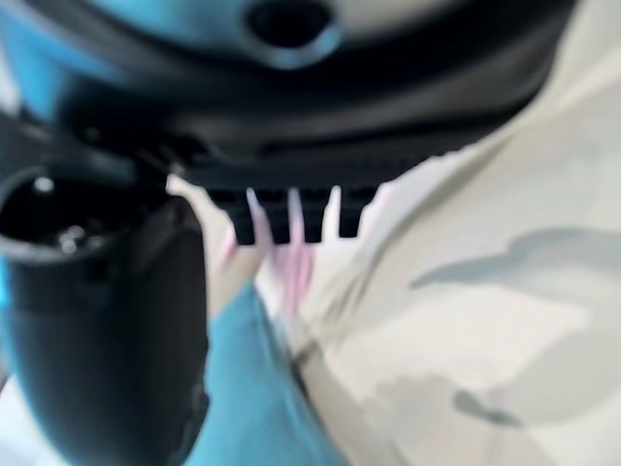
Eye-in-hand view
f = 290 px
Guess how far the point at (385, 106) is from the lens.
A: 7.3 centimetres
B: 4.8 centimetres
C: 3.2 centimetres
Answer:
B
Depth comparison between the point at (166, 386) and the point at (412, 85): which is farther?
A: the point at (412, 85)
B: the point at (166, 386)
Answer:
B
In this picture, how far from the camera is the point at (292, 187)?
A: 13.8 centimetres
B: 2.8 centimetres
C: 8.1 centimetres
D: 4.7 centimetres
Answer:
C
